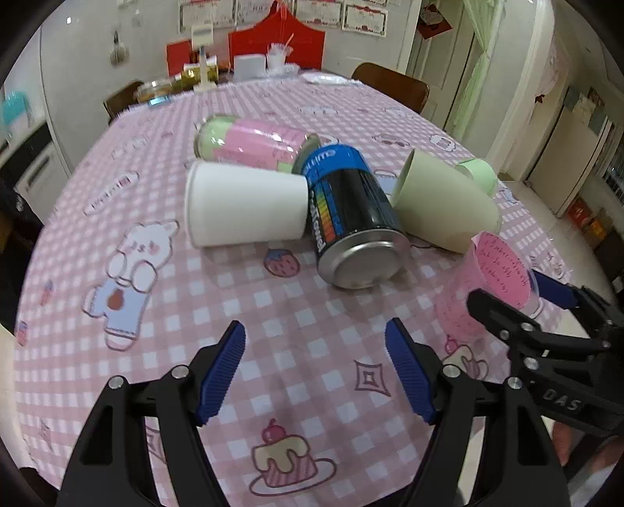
how far the spot at column 290, row 396 from the spot at column 493, row 128
(in centimeters)

236.3 centimeters

Can you tell if the spot at column 493, row 128 is more than 60 centimeters away from the camera?

yes

What's the distance from my viewpoint to the spot at column 460, row 140 (centimeters)?

175.7 centimeters

